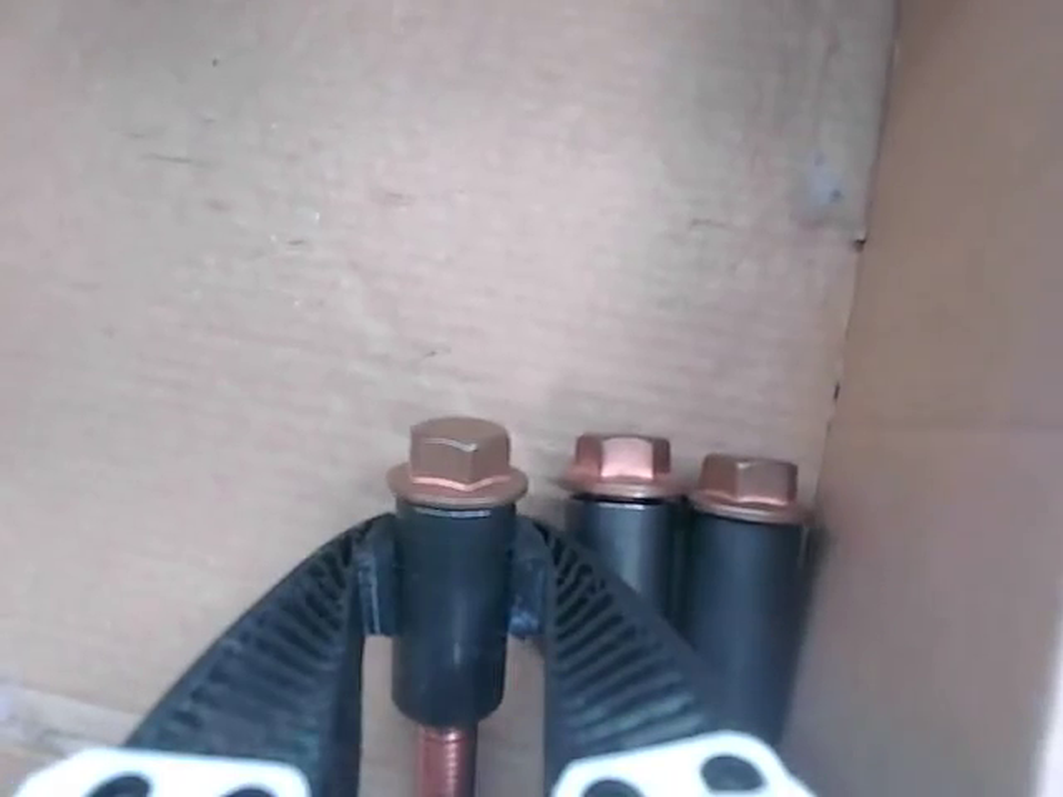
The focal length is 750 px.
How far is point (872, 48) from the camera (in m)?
0.159
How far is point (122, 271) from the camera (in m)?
0.173
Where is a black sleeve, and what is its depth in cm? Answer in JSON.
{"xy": [452, 606], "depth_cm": 11.4}
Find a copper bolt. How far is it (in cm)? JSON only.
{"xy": [460, 464], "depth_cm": 11.2}
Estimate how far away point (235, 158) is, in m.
0.172
